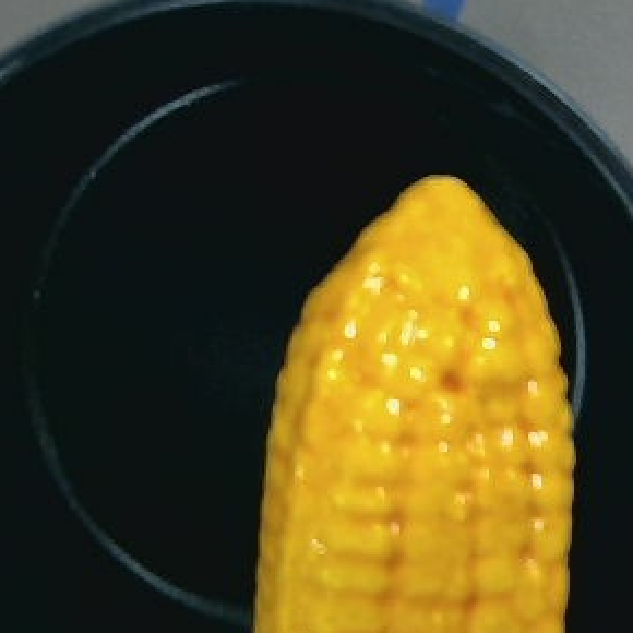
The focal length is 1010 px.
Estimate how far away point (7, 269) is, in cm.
26.2
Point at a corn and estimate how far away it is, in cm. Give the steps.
Pixel: (420, 442)
Endpoints: (264, 493), (569, 508)
Size in the image = √((569 − 264)² + (508 − 493)²) = 305 px
Real size ≈ 4.0 cm
Distance from the camera = focal length × real size ÷ size in the image = 1010 × 4.0 ÷ 305 = 13.2 cm
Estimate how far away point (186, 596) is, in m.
0.274
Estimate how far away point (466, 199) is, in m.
0.138
